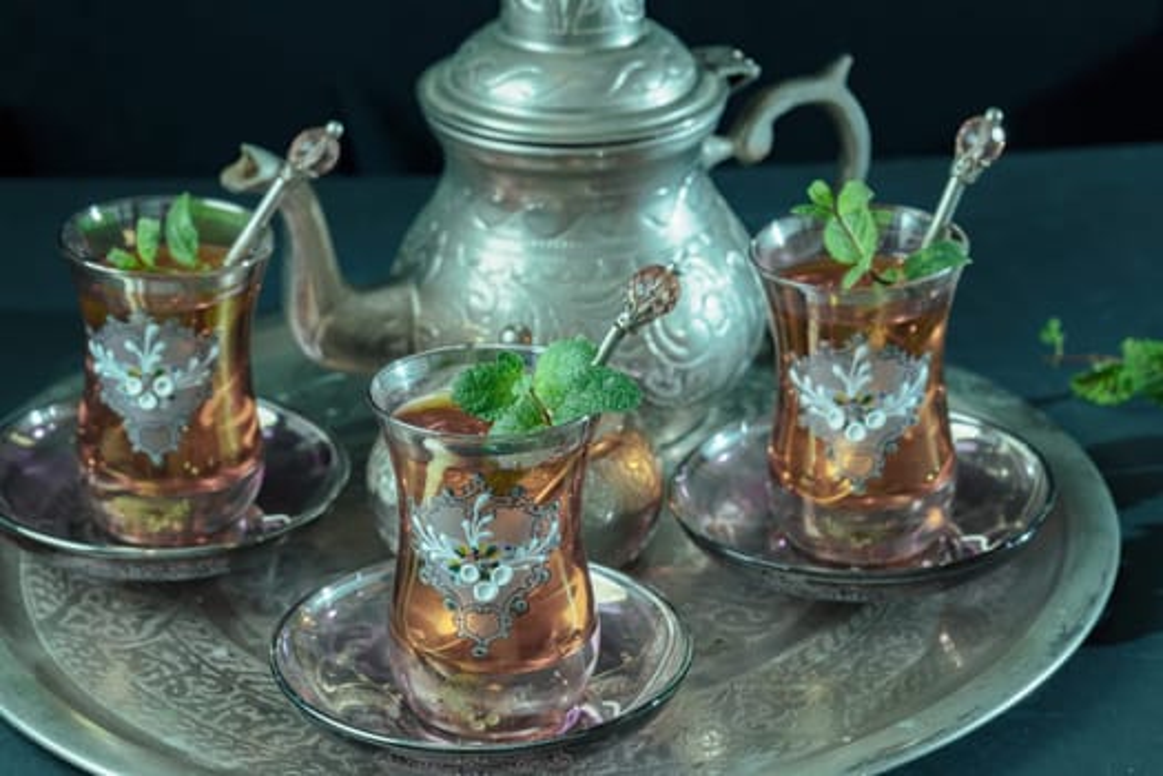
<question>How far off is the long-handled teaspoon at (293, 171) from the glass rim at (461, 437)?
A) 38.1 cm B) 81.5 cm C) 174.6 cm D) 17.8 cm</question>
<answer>D) 17.8 cm</answer>
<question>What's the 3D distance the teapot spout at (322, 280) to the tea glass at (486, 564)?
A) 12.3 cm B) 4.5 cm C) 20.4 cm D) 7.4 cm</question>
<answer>C) 20.4 cm</answer>
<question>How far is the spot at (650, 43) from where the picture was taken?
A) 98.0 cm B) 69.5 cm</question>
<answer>A) 98.0 cm</answer>
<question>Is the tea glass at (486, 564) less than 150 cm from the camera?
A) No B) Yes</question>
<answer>B) Yes</answer>
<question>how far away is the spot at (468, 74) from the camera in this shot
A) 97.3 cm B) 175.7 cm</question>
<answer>A) 97.3 cm</answer>
